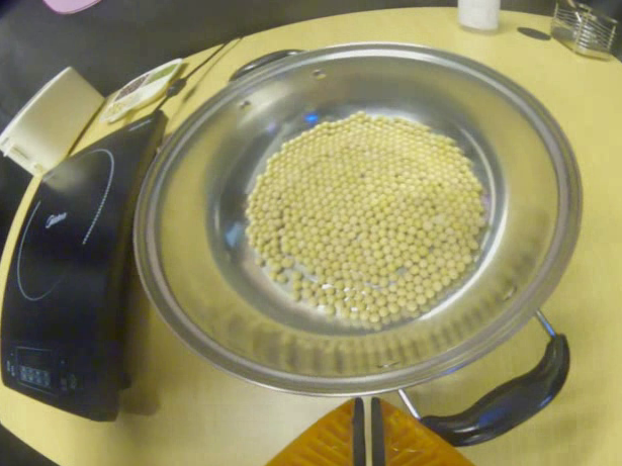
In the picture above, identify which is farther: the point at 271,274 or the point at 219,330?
the point at 271,274

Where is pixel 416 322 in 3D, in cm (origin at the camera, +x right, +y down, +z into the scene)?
(6.3, 6.2, 18.2)

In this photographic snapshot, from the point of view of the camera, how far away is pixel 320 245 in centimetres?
23.2

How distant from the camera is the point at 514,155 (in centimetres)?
18.8

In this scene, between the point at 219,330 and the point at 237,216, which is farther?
the point at 237,216

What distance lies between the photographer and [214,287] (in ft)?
0.683

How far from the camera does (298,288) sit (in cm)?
22.0

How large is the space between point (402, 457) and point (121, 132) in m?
0.422

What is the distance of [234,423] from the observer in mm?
188

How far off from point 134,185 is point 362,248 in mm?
218

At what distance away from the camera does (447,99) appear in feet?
0.765

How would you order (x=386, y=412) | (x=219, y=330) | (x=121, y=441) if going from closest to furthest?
(x=386, y=412), (x=219, y=330), (x=121, y=441)

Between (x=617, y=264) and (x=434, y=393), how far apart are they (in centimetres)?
18.0

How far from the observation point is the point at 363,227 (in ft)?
0.750

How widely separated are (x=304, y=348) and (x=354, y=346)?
28 mm

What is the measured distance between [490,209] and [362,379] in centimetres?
15.9

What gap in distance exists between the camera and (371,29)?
41.9cm

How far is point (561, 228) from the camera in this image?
0.422 ft

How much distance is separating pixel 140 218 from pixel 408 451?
21.6 centimetres

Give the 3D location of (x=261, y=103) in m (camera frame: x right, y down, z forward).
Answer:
(-0.047, -0.130, 0.265)

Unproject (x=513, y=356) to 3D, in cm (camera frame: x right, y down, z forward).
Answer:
(12.6, 8.6, 16.1)

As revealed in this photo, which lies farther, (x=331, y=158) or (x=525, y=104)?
(x=331, y=158)

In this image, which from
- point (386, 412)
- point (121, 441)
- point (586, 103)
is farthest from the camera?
point (586, 103)
